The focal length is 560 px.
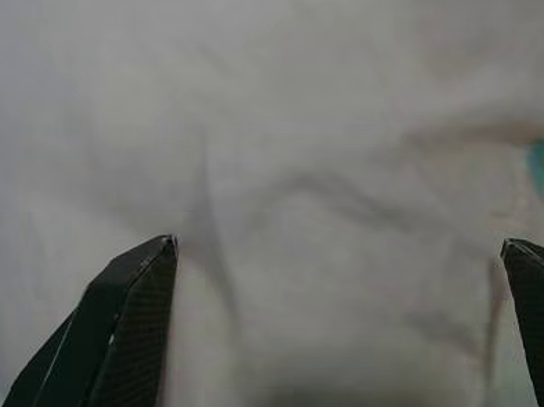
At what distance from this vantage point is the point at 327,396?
0.103m

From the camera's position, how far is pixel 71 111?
120 millimetres

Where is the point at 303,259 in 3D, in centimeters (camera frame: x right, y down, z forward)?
(0.6, 1.0, 10.5)

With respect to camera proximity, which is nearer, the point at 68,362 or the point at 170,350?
the point at 68,362

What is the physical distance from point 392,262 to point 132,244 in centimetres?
5.2

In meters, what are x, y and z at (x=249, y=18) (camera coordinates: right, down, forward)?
(-0.005, -0.038, 0.115)

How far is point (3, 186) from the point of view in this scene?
0.127 metres

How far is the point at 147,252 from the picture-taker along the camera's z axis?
98mm

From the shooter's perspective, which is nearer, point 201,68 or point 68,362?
point 68,362

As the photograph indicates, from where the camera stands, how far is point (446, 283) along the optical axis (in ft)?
0.366

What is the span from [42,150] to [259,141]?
0.050 metres

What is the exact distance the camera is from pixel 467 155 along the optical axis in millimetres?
120

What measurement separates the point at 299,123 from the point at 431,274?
0.129 feet

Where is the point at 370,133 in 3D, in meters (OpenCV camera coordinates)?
(0.019, -0.014, 0.110)

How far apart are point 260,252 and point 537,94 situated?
85 mm

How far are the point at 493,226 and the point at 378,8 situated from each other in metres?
0.054

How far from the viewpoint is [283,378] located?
0.103m

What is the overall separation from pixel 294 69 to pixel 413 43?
0.092ft

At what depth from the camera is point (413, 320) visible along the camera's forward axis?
10.8 cm

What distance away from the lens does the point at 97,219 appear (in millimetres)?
117

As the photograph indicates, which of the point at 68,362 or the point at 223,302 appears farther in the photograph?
the point at 223,302
